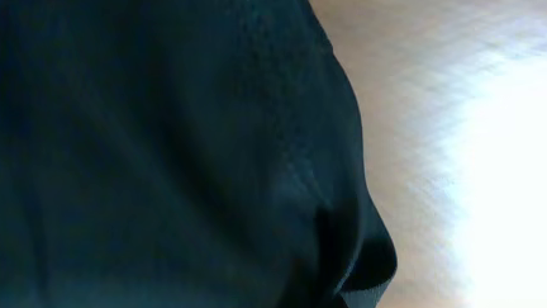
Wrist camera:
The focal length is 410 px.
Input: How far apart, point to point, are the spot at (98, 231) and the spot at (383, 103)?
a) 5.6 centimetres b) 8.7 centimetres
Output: b) 8.7 centimetres
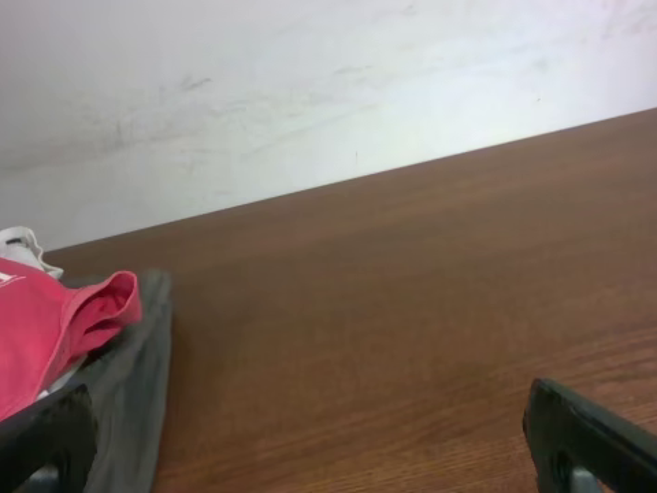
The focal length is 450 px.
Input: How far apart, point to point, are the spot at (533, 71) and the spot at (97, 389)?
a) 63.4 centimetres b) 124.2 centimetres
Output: a) 63.4 centimetres
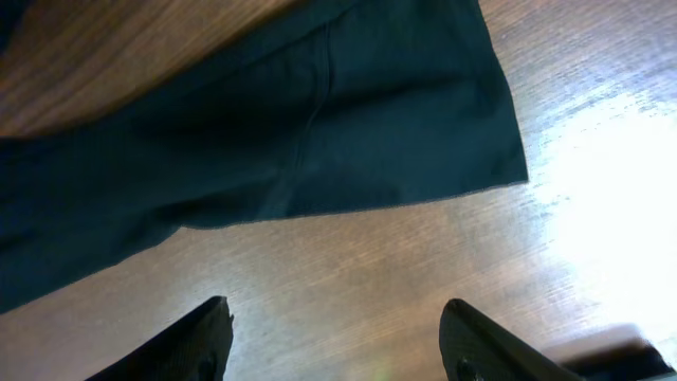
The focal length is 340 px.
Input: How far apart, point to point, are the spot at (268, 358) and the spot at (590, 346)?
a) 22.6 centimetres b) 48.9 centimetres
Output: a) 22.6 centimetres
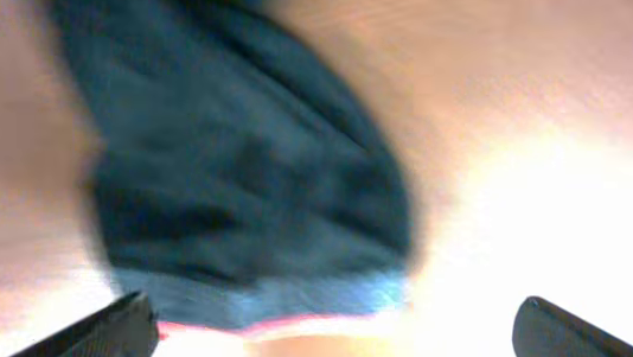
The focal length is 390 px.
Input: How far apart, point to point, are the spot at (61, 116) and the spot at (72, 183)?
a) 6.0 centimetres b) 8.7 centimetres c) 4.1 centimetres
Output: a) 6.0 centimetres
